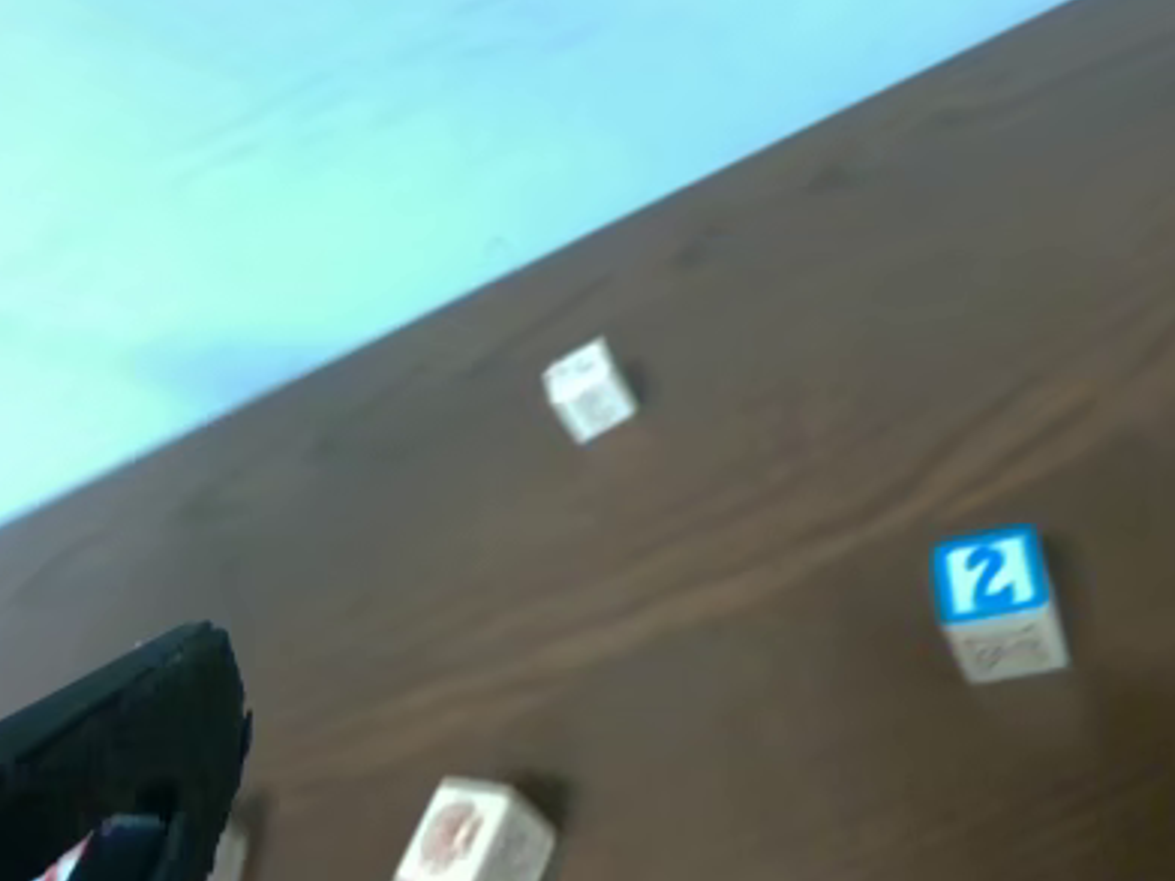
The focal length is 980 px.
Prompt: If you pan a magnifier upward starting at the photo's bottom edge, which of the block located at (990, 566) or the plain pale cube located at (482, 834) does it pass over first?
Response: the plain pale cube

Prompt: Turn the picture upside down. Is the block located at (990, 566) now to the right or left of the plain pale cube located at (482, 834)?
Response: left

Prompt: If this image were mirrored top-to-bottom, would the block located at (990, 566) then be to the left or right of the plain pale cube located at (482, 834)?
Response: right

